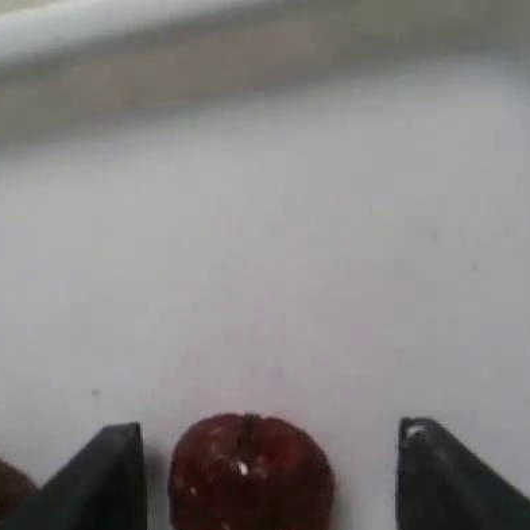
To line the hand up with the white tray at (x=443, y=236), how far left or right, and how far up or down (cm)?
2.8 to the right; 4.2 up
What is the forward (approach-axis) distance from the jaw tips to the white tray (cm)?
0.6
